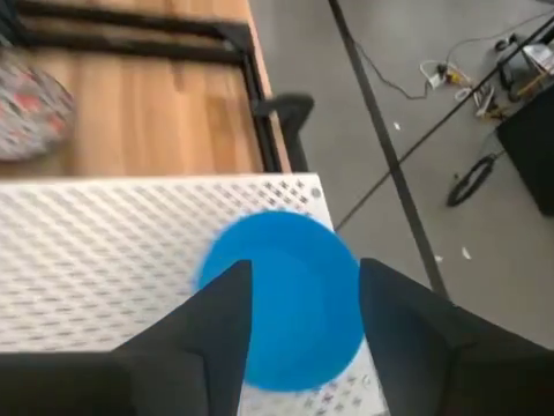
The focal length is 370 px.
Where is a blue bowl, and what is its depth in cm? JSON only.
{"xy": [306, 316], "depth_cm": 28.7}
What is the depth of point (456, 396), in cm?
6.0
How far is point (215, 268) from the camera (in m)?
0.252
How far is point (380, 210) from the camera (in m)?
1.717
